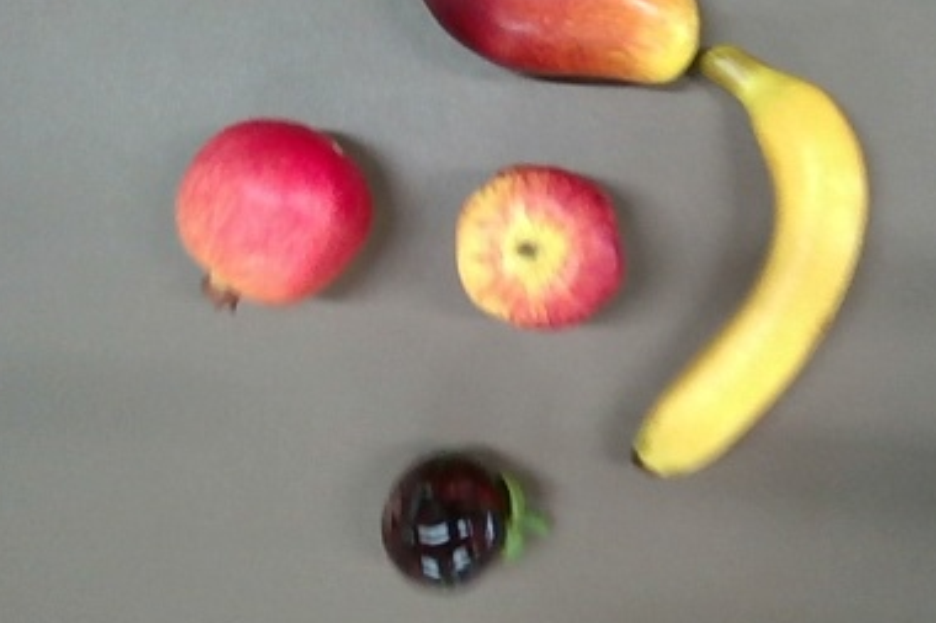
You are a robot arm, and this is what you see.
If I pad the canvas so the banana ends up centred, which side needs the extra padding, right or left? Right
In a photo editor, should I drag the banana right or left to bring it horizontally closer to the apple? Left
